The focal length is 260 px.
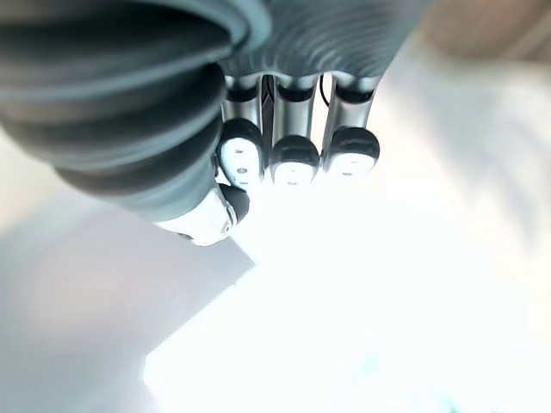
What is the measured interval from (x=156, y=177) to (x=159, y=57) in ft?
0.093

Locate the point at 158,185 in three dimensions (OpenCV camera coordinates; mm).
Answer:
(-28, -8, 67)

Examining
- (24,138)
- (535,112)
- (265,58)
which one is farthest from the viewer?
(535,112)

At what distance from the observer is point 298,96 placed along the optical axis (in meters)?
0.119

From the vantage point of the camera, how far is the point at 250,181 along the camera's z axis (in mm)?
123

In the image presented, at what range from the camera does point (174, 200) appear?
0.078 meters

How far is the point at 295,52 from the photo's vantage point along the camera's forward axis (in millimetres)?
70

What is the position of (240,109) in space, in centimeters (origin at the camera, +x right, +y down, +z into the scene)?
(-1.3, -5.0, 12.1)

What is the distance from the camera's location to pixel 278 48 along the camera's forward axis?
0.222ft

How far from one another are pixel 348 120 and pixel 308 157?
23mm

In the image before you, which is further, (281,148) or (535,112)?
(535,112)

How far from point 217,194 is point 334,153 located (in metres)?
0.054

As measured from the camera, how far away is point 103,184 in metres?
0.063

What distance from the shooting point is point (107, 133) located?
0.166ft

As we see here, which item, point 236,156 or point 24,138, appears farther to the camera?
point 236,156

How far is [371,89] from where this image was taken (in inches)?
4.09

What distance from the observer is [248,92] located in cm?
11.6

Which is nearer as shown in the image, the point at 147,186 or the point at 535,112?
the point at 147,186

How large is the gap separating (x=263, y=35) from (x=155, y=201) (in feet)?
0.168

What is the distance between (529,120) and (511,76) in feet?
0.152

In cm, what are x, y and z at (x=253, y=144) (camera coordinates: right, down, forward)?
(-0.6, -3.1, 11.0)

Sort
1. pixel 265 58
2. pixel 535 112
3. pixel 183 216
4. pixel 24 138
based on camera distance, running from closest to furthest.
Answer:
1. pixel 24 138
2. pixel 265 58
3. pixel 183 216
4. pixel 535 112

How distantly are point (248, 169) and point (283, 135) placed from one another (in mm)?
30
